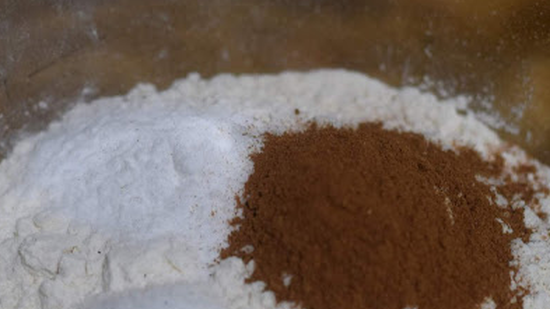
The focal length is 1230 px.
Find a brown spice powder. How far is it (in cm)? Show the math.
Position in the image: (386, 235)
Opposite edges: (244, 190), (524, 291)
Size in pixels = sqrt((524 - 244)^2 + (291 - 190)^2) = 298 px
Real size: about 5.6 cm
Depth = focal length * real size / size in pixels = 1230 * 5.6 / 298 = 23.1 cm
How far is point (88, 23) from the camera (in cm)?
28.4
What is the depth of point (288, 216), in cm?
23.0
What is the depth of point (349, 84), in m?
0.29
